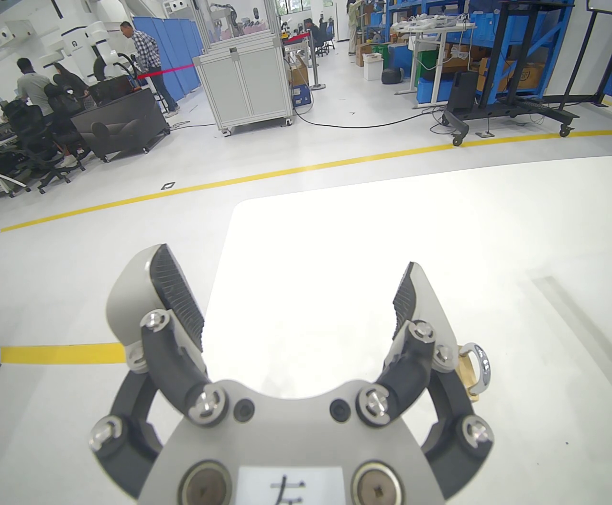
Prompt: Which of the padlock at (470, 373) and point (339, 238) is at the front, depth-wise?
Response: padlock at (470, 373)

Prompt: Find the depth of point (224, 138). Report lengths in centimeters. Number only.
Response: 289.7

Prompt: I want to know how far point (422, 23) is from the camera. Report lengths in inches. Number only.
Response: 85.2

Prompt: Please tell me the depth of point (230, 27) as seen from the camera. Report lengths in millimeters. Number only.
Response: 2351

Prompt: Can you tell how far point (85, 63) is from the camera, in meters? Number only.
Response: 2.504

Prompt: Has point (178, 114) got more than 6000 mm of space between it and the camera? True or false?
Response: false

